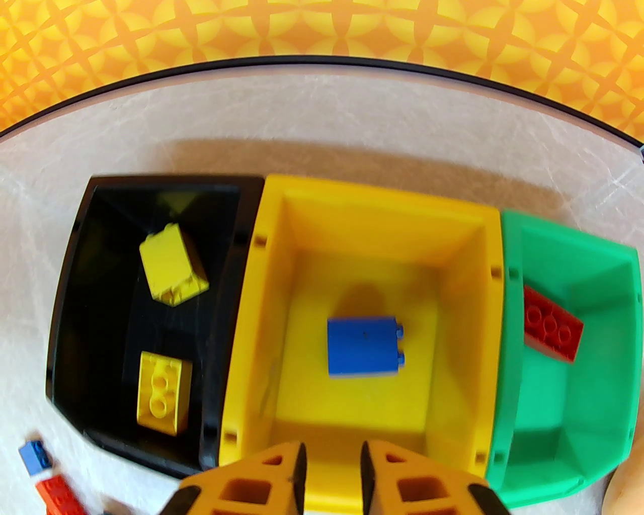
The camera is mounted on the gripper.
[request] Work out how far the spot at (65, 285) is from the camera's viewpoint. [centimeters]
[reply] It's 14.9 centimeters away.
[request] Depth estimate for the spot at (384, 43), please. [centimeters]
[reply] About 26.4 centimeters from the camera.
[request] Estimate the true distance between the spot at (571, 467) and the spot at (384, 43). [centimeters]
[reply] About 40.0 centimeters apart.
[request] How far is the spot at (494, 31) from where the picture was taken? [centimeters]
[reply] The spot at (494, 31) sits about 21.8 centimeters away.
